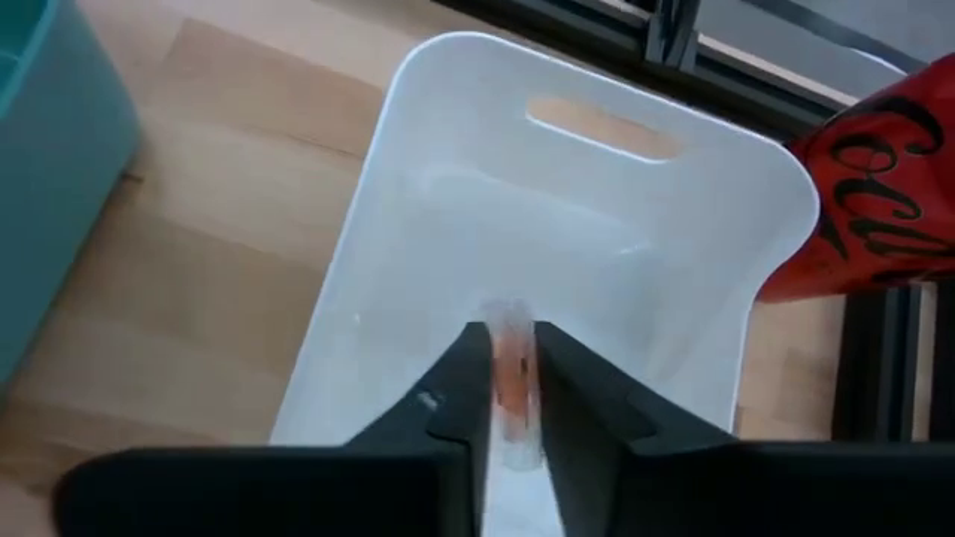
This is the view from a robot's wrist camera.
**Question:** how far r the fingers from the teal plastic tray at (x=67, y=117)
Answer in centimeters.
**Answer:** 14.6 centimeters.

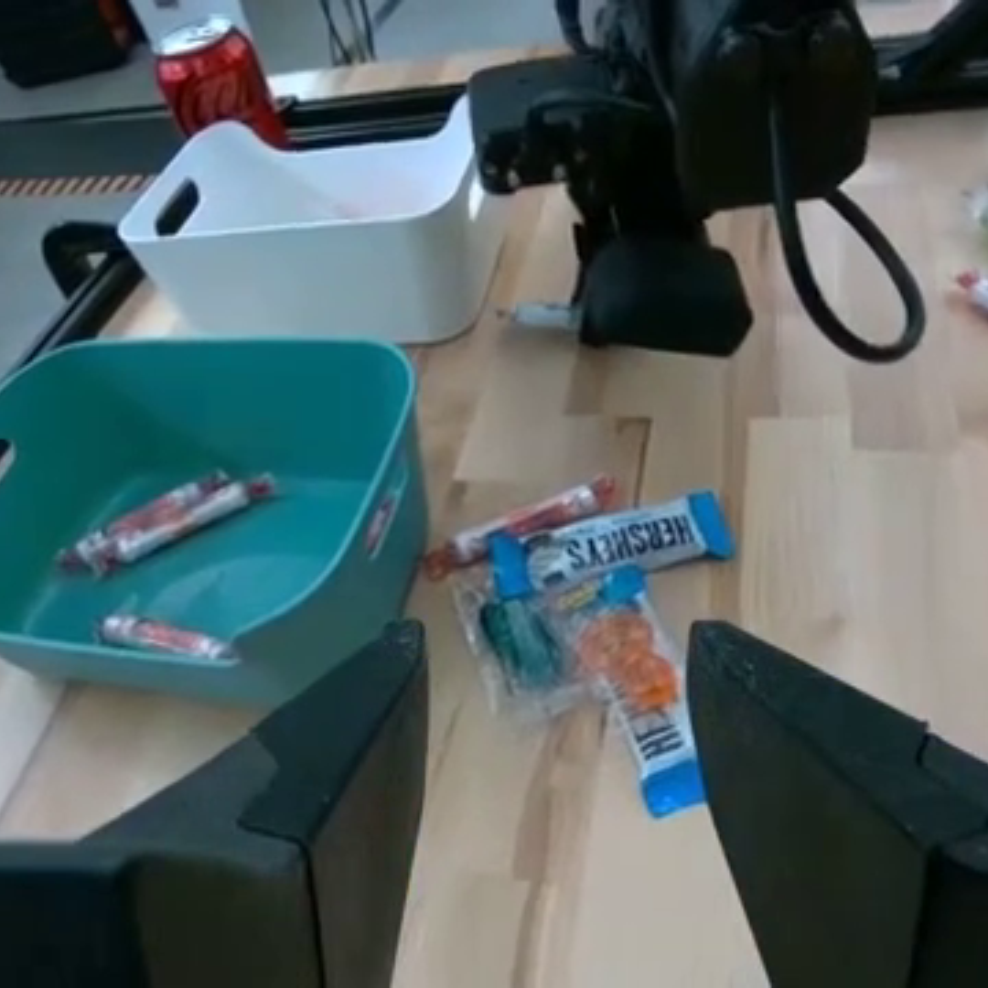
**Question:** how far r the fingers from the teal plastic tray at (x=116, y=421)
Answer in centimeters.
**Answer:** 37.3 centimeters.

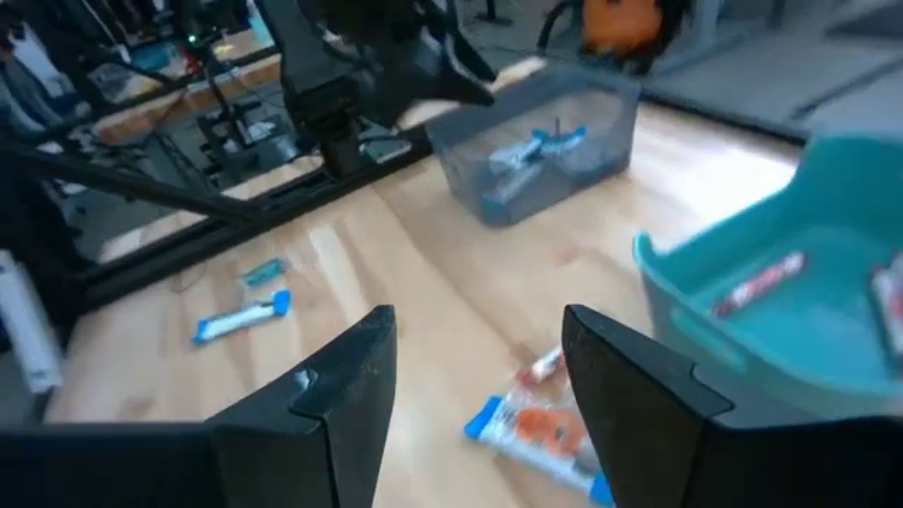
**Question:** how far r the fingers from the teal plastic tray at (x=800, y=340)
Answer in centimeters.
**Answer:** 27.5 centimeters.

